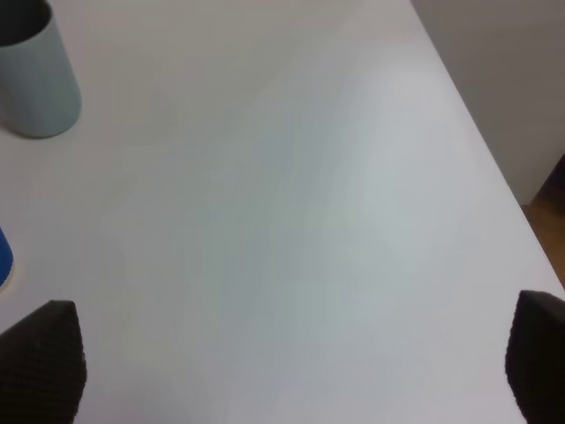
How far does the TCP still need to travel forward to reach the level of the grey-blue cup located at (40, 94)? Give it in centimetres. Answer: Still 34.4 cm.
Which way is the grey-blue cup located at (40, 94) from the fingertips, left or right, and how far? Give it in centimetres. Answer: Something like 18.8 cm left.
